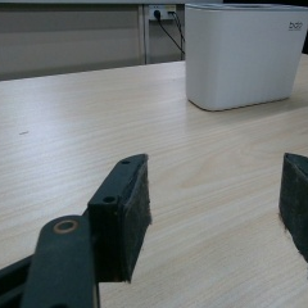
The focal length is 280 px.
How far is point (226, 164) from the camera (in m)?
0.239
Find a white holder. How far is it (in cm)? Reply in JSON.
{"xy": [245, 54], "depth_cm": 31.0}
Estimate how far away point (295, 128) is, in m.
0.307
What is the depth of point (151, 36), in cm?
165.5
